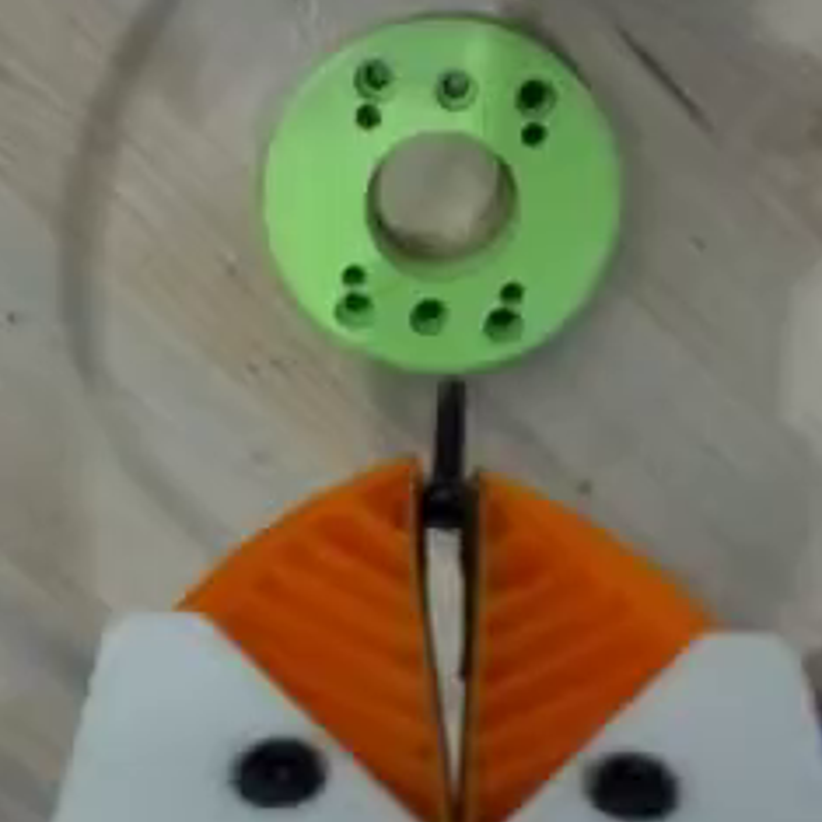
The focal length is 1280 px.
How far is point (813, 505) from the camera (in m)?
0.366
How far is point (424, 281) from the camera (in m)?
0.321
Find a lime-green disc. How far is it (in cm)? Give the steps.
Location: (445, 75)
Opposite edges: (264, 195), (617, 195)
Size in pixels = 617 - 264 = 353 px
Physical size ≈ 8.6 cm
Distance from the camera = focal length · physical size / size in pixels = 1280 · 8.6 / 353 = 31.2 cm
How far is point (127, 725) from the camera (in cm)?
14.7
